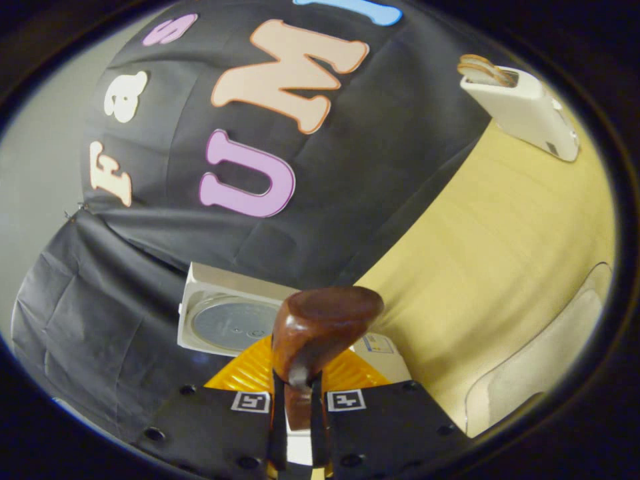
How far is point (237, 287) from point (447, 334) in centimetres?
35.6

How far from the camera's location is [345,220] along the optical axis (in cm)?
64.1

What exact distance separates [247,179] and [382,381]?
600 mm

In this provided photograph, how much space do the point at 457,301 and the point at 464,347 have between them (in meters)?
0.10

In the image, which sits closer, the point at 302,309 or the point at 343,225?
the point at 302,309

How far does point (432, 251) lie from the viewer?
431 mm

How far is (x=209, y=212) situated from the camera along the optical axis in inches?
24.57

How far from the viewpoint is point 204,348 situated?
291 mm

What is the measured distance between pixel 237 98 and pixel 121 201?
662 millimetres

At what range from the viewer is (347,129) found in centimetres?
47.9

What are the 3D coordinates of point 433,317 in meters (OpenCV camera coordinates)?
(0.222, 0.164, 0.345)

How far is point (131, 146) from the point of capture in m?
0.44

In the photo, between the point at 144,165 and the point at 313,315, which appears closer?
the point at 313,315

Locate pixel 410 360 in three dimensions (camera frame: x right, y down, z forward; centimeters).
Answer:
(18.5, 26.2, 33.0)

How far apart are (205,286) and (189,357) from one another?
2.263 feet

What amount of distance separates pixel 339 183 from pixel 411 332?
1.498 feet

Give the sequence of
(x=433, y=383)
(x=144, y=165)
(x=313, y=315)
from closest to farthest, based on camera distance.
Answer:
1. (x=313, y=315)
2. (x=433, y=383)
3. (x=144, y=165)

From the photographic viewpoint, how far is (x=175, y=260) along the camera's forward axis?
732mm

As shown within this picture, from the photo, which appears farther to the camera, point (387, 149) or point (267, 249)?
point (267, 249)

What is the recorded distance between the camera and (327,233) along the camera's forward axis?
0.67 metres

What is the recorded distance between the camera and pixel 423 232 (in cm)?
48.2

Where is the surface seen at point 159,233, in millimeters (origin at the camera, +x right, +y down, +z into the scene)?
(-619, -33, 665)

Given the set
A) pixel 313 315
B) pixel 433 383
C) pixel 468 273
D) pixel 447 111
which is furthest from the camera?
pixel 447 111
